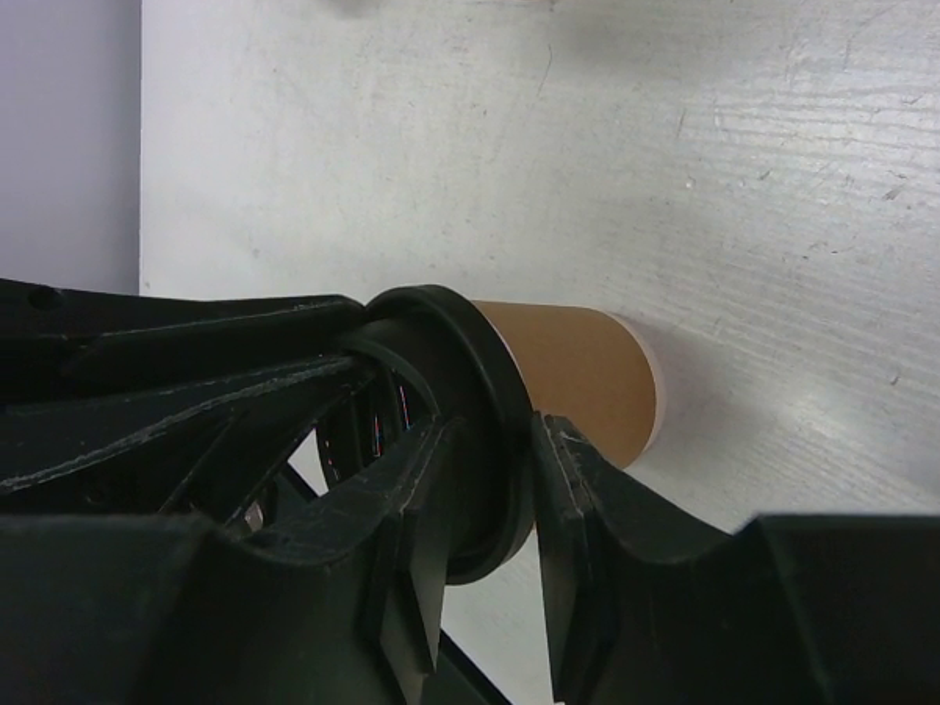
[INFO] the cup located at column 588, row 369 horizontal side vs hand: right
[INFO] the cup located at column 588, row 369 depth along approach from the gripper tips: 3.0 cm
